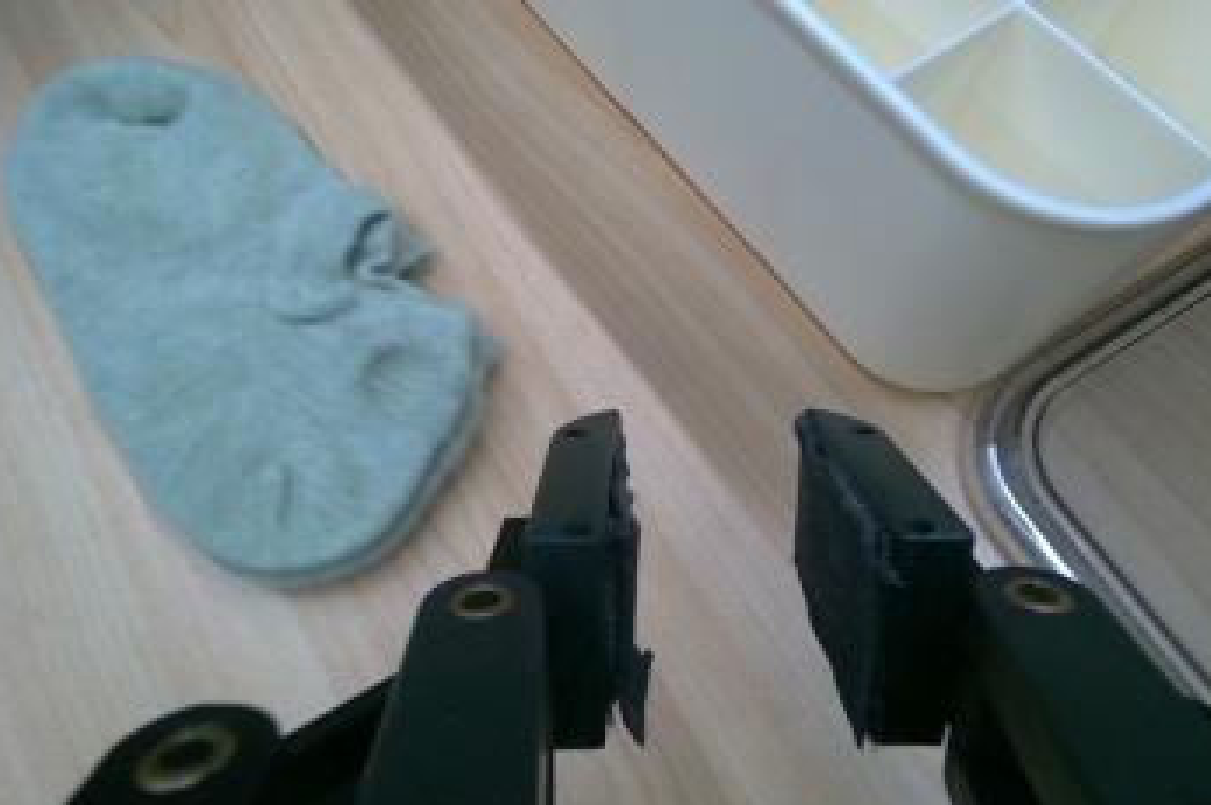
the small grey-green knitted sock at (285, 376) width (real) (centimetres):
8
